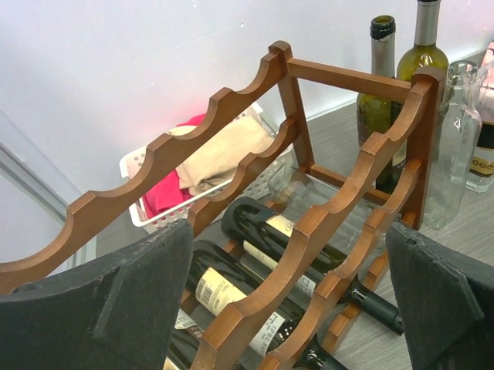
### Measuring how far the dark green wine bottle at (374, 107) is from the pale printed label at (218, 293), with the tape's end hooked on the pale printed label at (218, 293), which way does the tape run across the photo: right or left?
right

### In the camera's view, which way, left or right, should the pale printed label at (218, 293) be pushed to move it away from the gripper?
left

